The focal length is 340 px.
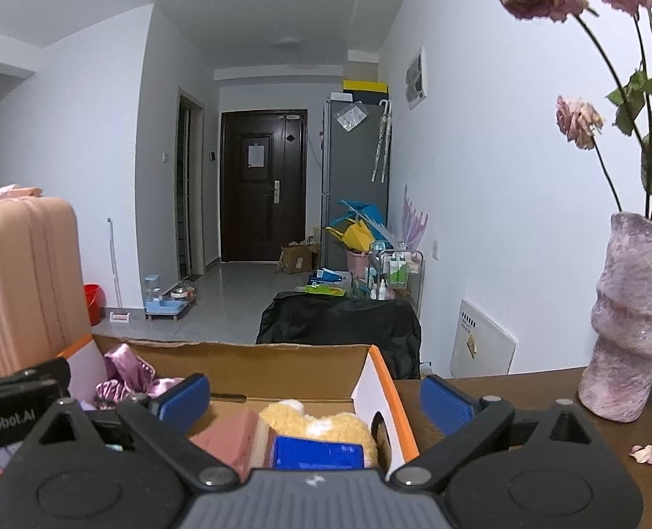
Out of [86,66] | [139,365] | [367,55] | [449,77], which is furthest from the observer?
[367,55]

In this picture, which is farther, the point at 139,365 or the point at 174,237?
the point at 174,237

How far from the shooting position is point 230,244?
4591 millimetres

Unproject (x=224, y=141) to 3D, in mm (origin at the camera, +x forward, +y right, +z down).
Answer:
(4273, -1371, -1715)

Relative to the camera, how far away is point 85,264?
232.8cm

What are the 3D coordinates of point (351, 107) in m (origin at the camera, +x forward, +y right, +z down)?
(2.620, 0.216, -1.337)

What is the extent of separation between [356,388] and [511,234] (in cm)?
85.3

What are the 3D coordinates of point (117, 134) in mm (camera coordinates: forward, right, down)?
(2130, -1610, -1072)

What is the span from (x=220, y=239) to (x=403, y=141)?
10.153 ft

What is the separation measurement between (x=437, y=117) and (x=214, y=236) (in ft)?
11.226

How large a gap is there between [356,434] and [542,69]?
1.007 metres

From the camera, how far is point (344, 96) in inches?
103.16

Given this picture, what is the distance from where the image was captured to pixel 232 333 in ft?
7.665

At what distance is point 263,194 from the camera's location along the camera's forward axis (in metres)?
4.470

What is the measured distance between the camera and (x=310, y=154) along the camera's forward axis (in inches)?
172.92

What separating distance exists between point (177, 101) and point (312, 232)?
8.226 ft

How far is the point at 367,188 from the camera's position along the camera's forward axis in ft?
9.126

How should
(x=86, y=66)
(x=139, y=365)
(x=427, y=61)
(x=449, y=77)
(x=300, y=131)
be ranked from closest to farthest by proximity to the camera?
(x=139, y=365), (x=449, y=77), (x=427, y=61), (x=86, y=66), (x=300, y=131)

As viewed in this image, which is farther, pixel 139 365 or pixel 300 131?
pixel 300 131

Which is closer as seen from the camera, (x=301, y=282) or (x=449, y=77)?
(x=449, y=77)

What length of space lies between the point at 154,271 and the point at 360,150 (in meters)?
2.053

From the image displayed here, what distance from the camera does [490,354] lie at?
100.3 cm

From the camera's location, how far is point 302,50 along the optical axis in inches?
132.84
